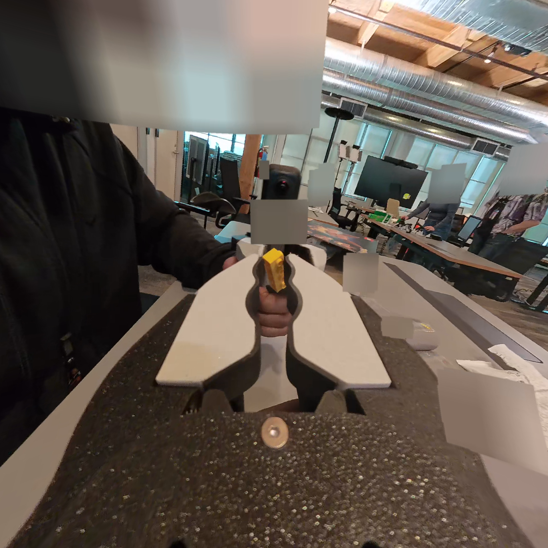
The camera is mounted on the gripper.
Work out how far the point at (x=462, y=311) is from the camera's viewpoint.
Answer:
The depth is 56.9 cm.
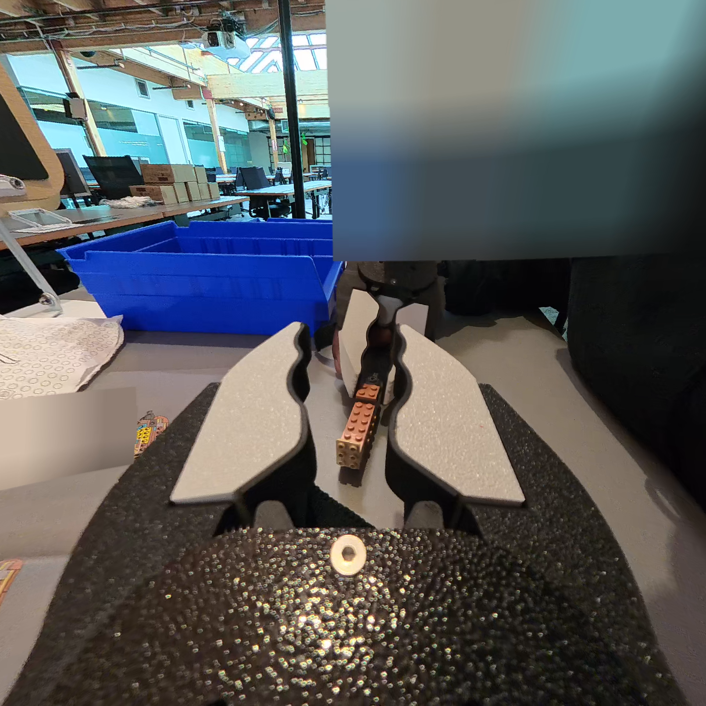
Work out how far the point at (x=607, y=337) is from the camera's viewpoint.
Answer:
The depth is 26.1 cm.
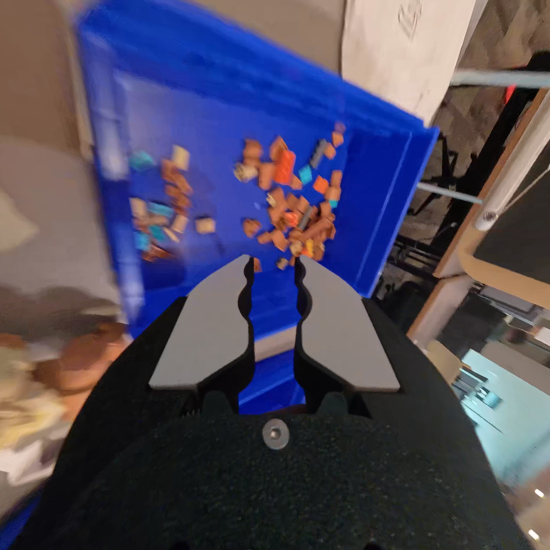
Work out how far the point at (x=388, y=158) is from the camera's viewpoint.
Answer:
The depth is 27.7 cm.
